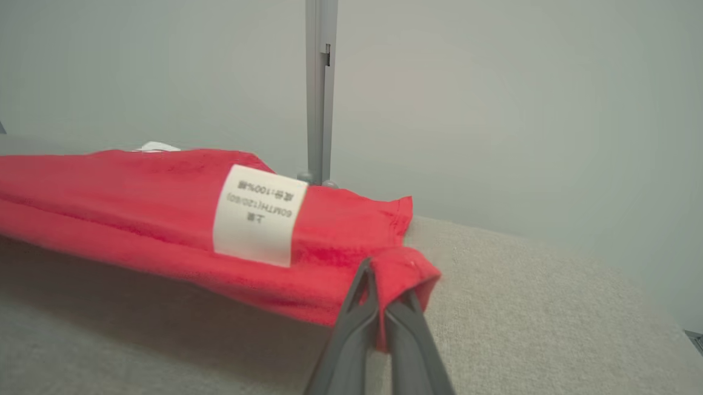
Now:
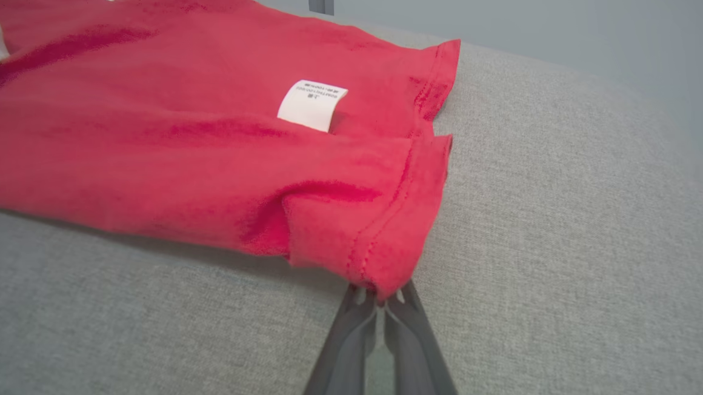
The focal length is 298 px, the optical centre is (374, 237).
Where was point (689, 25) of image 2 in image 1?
[641, 188]
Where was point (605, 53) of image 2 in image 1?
[570, 208]
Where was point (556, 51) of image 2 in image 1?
[526, 207]
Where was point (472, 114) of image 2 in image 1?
[472, 336]
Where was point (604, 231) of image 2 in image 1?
out of view
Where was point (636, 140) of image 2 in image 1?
[629, 348]
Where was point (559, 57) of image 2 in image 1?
[530, 211]
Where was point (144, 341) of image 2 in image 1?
out of view
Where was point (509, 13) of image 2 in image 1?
[482, 177]
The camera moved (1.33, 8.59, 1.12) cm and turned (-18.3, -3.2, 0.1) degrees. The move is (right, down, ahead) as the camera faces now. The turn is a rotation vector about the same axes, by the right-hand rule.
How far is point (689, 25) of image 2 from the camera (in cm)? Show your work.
In image 1: (641, 188)
Lens distortion: too large to triangulate
Depth by eye ≈ 42.5 cm
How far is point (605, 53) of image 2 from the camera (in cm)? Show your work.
In image 1: (570, 208)
Lens distortion: too large to triangulate
Depth by eye ≈ 48.8 cm
